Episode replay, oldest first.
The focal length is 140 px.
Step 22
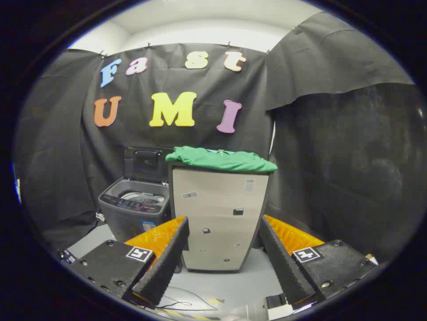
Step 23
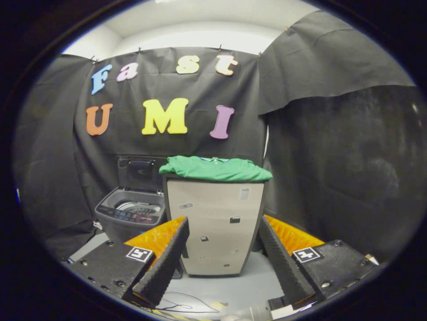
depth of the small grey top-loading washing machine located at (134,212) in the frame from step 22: 19.9in
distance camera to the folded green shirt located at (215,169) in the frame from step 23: 21.4in
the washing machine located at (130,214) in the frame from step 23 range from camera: 21.1in
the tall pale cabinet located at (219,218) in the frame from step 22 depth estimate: 20.8in
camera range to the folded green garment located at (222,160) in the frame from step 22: 21.5in
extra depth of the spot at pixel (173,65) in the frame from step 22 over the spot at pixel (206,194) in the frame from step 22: 14.7in
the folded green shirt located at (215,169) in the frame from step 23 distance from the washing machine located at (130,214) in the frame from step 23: 18.3in
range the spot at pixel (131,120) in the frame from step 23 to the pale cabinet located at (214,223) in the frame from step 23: 38.7in
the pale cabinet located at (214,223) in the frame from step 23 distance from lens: 20.1in
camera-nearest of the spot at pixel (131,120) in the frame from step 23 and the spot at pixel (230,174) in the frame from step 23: the spot at pixel (230,174) in the frame from step 23
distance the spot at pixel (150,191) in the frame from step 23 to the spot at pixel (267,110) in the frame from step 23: 36.7in
